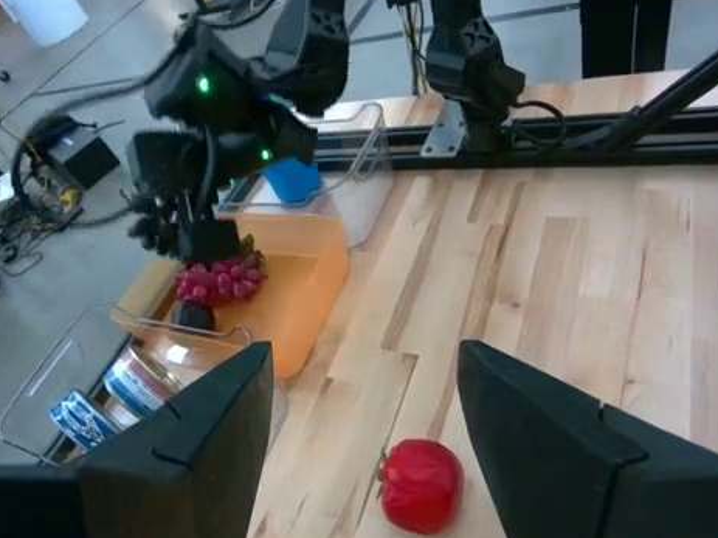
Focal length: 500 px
[request] depth of pixel [541, 48]
(in centimeters) Round it.
[reply] Roughly 249 cm.
[request] Need depth of pixel [647, 155] from the camera. (in centimeters) Round it.
[reply] Depth: 57 cm.
[request] Would you say pixel [625, 465] is behind pixel [312, 451], depth-wise, from the camera's view?
[reply] no
[request] Determine whether pixel [135, 101] is located at a distance greater than 190 cm from the camera.
[reply] yes
[request] how far away is pixel [638, 247] from the camera in this shot
(in centimeters) Round it.
[reply] Close to 51 cm.
[request] What's the spatial distance between pixel [625, 465] and pixel [541, 48] in centimeters? Round it.
[reply] Around 280 cm, point to point.
